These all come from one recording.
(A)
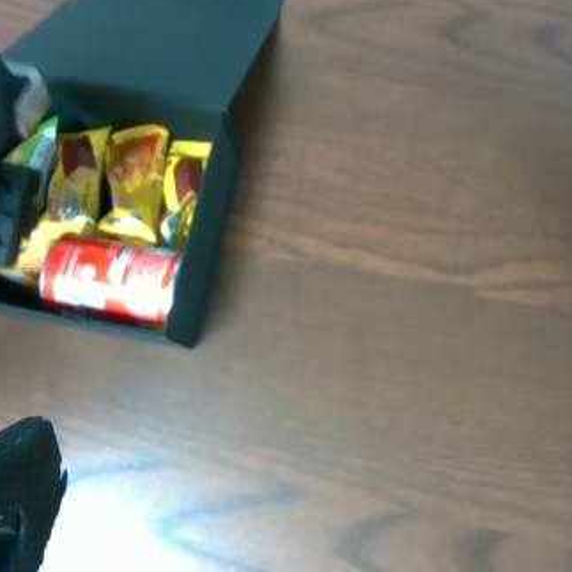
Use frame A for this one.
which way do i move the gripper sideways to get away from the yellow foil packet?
Right.
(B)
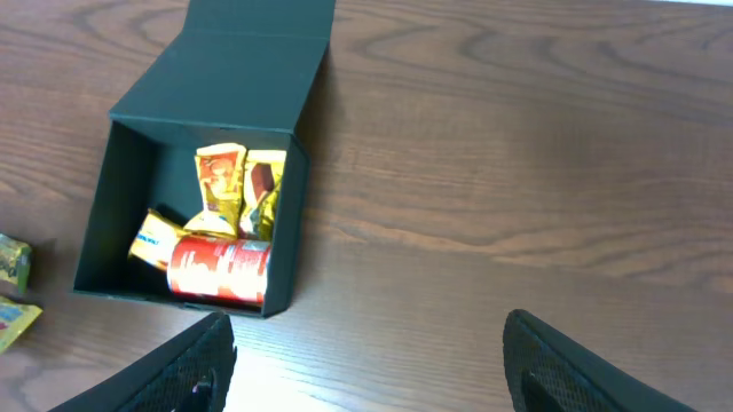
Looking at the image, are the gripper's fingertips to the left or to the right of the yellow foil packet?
Right.
